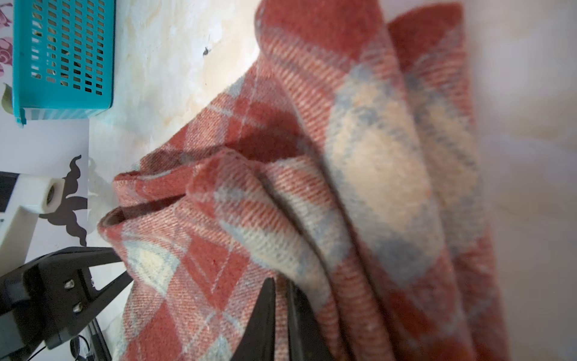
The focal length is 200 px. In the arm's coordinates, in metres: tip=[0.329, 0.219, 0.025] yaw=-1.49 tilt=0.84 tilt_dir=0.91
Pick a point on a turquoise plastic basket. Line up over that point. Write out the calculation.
Turquoise plastic basket: at (63, 62)
Going straight down, the gripper lands at: (301, 279)
Offset right in the image ≈ -0.376 m
Offset up in the image ≈ 0.217 m
Image right, in the arm's axes = (cos(yaw), sin(yaw)) = (cos(-1.49), sin(-1.49)) = (0.081, -0.997)
Image up, in the arm's axes = (-sin(yaw), cos(yaw)) = (0.997, 0.081)
Move = offset right × image right + offset up × image up = -0.376 × (0.081, -0.997) + 0.217 × (0.997, 0.081) = (0.186, 0.392) m
New position = tip + move = (0.329, 0.219) + (0.186, 0.392) = (0.515, 0.611) m
Length of the move = √(0.186² + 0.392²) = 0.434 m
Lined up before the move (within 0.02 m)? 0.434 ≥ 0.02, so no
